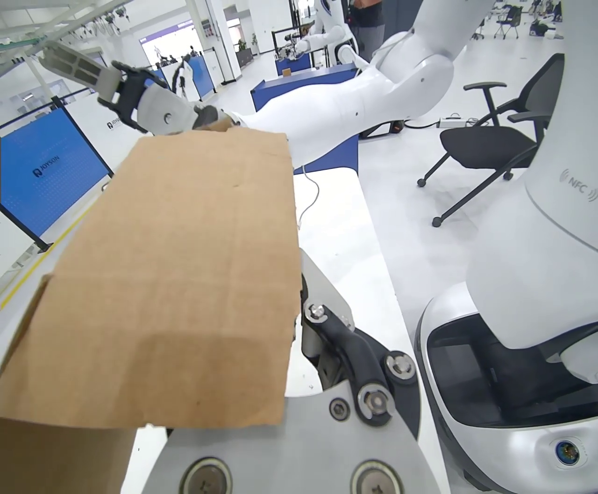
Compared with the cardboard located at x=177, y=281, the black office chair located at x=495, y=140 is farther from the lens by 1048 mm.
The distance from the cardboard located at x=177, y=281 to the black office chair located at x=495, y=140 is 1646 mm.
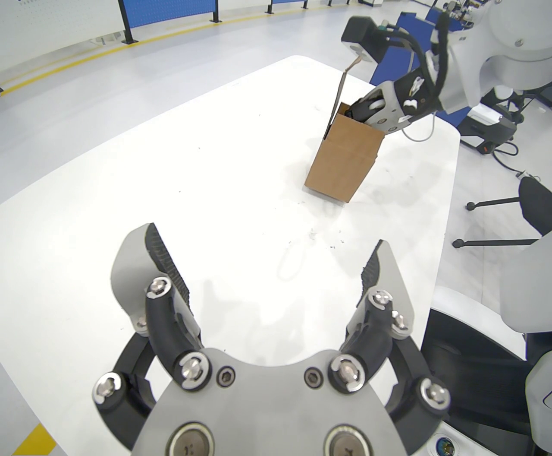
The distance from the spot at pixel x=339, y=290 to the carton located at x=345, y=160 is 182 mm.
